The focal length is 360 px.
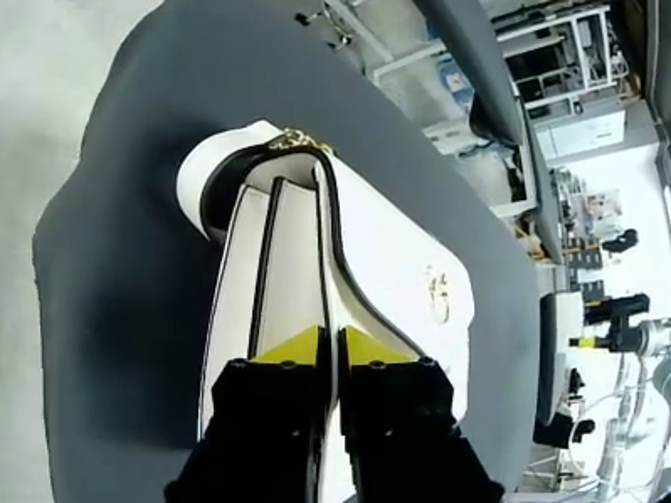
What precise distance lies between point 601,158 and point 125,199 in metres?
5.80

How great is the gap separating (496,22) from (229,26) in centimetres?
323.4

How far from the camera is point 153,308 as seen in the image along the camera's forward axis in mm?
135

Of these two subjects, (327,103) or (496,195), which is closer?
(327,103)

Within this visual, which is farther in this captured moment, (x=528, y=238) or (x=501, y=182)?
(x=528, y=238)

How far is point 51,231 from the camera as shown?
0.11 meters

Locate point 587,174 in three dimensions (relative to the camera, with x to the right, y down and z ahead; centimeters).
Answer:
(399.5, -107.2, 449.8)

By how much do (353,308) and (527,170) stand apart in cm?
181.4

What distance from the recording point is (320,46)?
9.65 inches

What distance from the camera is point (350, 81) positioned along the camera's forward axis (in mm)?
272

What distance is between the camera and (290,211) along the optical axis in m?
0.12

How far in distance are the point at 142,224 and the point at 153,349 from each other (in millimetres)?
53

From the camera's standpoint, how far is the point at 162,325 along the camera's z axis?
0.449 ft

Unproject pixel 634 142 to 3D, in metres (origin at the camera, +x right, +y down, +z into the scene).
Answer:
(4.471, -1.416, 3.700)

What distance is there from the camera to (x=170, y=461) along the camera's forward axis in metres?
0.13

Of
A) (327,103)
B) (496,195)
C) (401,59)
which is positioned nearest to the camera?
(327,103)

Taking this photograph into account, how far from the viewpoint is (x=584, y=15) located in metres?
2.18

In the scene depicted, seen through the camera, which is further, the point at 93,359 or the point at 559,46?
the point at 559,46

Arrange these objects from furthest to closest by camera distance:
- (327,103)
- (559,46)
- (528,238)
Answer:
(528,238) → (559,46) → (327,103)

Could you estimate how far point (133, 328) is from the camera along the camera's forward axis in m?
0.13

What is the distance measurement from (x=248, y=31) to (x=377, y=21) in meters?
2.15

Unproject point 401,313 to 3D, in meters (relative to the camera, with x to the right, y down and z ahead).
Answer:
(0.027, 0.026, 0.142)

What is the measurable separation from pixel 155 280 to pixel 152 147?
5.9 cm
